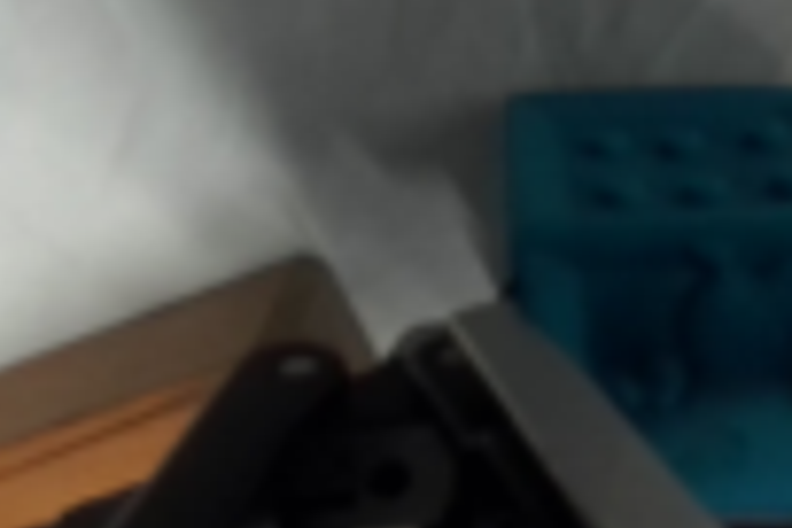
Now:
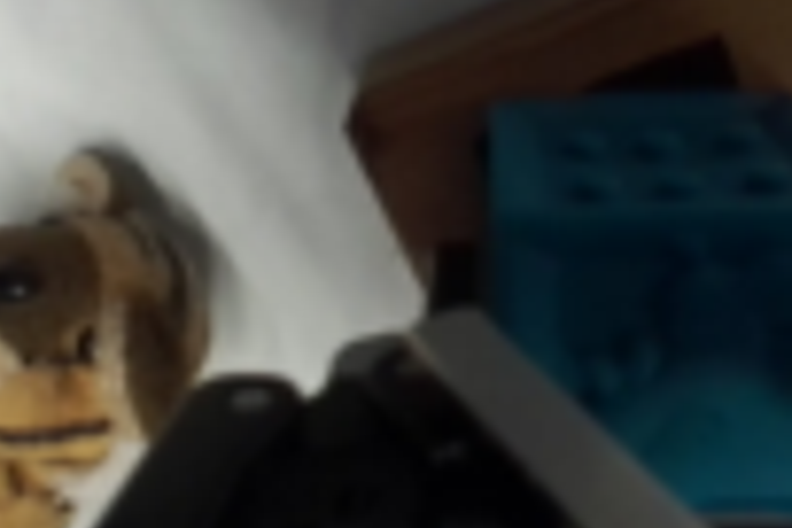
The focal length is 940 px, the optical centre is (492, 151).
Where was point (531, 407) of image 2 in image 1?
on the gripper
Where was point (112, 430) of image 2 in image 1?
out of view
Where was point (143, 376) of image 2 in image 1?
out of view
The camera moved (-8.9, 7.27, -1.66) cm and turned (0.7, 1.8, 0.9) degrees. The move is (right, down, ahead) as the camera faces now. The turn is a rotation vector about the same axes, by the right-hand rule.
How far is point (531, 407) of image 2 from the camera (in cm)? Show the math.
In image 1: it moves with the camera, so can't triangulate
Estimated depth ≈ 9.4 cm
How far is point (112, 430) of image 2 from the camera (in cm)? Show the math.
In image 1: out of view, so can't triangulate
Estimated depth ≈ 17.8 cm
